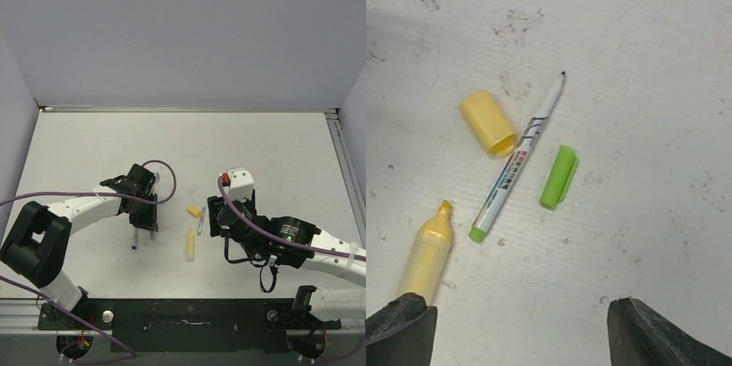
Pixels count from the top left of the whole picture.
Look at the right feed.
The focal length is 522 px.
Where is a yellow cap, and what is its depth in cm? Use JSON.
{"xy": [487, 119], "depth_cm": 34.6}
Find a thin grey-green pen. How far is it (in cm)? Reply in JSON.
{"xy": [518, 161], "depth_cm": 35.1}
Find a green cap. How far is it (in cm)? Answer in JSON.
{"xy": [559, 175], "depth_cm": 34.8}
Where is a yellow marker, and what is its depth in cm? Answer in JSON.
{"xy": [425, 257], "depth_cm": 33.9}
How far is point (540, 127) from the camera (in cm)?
35.6
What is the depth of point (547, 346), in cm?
34.1
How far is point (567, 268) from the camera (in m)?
0.347
